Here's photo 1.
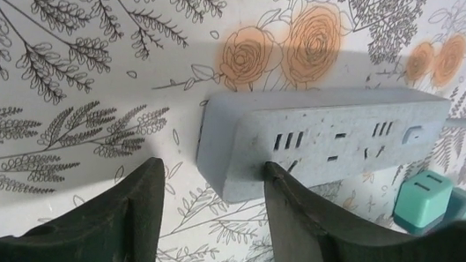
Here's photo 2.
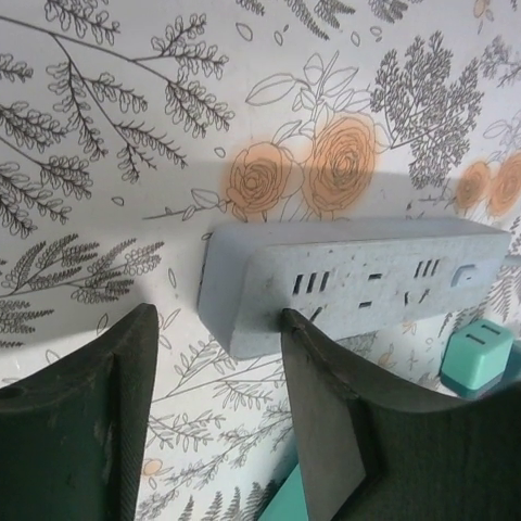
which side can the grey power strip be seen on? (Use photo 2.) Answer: right
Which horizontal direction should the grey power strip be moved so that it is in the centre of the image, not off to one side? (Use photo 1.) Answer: left
